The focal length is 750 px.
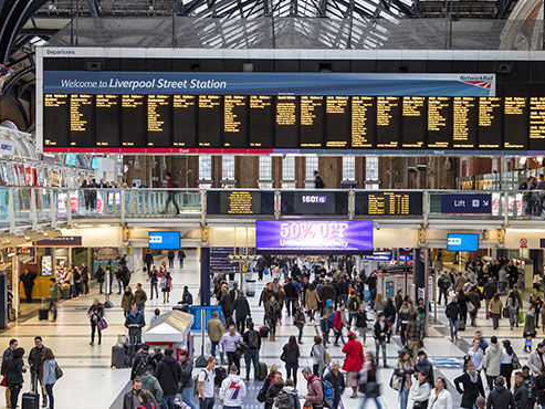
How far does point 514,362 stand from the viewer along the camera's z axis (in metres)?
14.1

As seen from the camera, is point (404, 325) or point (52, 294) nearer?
point (404, 325)

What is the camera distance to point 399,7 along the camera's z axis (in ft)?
122

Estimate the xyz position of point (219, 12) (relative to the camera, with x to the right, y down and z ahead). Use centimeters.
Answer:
(-291, -1053, 4106)

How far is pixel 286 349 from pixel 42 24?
25.9 m

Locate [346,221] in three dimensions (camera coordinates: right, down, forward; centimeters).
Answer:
(202, 47, 2031)

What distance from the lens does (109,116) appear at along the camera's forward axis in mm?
22046

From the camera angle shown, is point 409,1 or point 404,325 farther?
point 409,1

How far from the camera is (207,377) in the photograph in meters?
13.0

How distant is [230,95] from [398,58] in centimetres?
510

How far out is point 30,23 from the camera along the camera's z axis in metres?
35.5

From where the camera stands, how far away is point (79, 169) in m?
46.7

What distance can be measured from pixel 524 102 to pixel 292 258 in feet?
72.8

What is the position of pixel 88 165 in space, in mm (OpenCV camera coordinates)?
(-11617, -2486, 47505)

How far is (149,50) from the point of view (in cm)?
2206

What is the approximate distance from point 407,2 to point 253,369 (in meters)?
24.4

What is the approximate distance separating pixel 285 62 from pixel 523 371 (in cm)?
1282

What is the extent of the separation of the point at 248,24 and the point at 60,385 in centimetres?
1221

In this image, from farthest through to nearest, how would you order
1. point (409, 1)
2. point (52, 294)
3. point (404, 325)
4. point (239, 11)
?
point (239, 11) → point (409, 1) → point (52, 294) → point (404, 325)

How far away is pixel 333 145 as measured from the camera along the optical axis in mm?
21955

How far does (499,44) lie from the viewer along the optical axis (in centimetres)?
2250

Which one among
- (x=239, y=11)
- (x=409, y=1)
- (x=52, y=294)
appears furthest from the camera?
(x=239, y=11)

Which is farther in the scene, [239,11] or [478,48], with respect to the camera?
[239,11]
